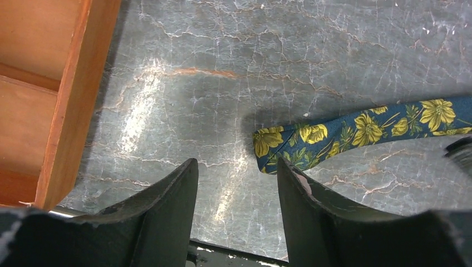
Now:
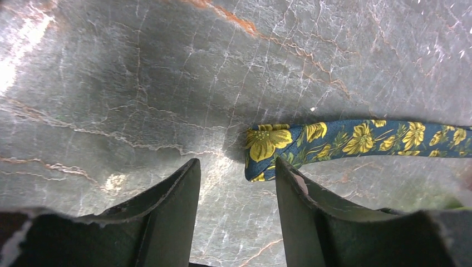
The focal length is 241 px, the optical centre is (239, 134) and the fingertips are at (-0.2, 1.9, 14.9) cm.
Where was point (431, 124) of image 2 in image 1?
[462, 98]
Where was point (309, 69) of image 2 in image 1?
[289, 86]
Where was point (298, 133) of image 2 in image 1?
[289, 135]
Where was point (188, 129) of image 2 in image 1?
[207, 149]
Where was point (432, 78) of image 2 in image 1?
[449, 51]
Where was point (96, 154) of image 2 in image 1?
[155, 173]
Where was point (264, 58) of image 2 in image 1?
[247, 89]
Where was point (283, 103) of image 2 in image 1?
[275, 116]
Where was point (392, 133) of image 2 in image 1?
[401, 116]
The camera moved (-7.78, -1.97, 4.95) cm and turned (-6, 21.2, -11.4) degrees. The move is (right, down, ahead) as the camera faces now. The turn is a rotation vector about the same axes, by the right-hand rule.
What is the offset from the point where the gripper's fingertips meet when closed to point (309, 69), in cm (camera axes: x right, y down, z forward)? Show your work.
Same point in image 1: (289, 86)
Lens distortion: small
Without the rotation = (289, 86) rotated by (6, -21.2, 11.4) degrees = (211, 62)
Parallax in x = 211 - 309 = -98 px
Pixels from centre = 211 - 239 = -28 px
Depth = (focal length × move right - pixels from centre × move ahead) / parallax = (241 × (-7.78) - (-28) × 4.95) / (-98) = (-1874.98 - (-138.6)) / (-98) = -1736.38 / (-98) = 17.7 cm
Right of the camera = (x - centre x) × depth / focal length = (309 - 239) × 17.7 / 241 = 5.1 cm
Down from the camera = (y - centre y) × depth / focal length = (69 - 134) × 17.7 / 241 = -4.8 cm
From the fingertips = (right, down, depth) - fingertips = (5.1, -4.8, 17.7) - (-0.2, 1.9, 14.9) = (5.3, -6.7, 2.8) cm
Between the fingers? no
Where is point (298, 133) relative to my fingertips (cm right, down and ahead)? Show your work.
Same point in image 1: (289, 135)
Lens distortion: small
Without the rotation = (289, 135) rotated by (6, -21.2, 11.4) degrees = (201, 111)
Parallax in x = 201 - 298 = -97 px
Pixels from centre = 201 - 239 = -38 px
Depth = (focal length × move right - pixels from centre × move ahead) / parallax = (241 × (-7.78) - (-38) × 4.95) / (-97) = (-1874.98 - (-188.1)) / (-97) = -1686.88 / (-97) = 17.4 cm
Right of the camera = (x - centre x) × depth / focal length = (298 - 239) × 17.4 / 241 = 4.3 cm
Down from the camera = (y - centre y) × depth / focal length = (133 - 134) × 17.4 / 241 = -0.1 cm
From the fingertips = (right, down, depth) - fingertips = (4.3, -0.1, 17.4) - (-0.2, 1.9, 14.9) = (4.5, -2.0, 2.5) cm
Between the fingers? no
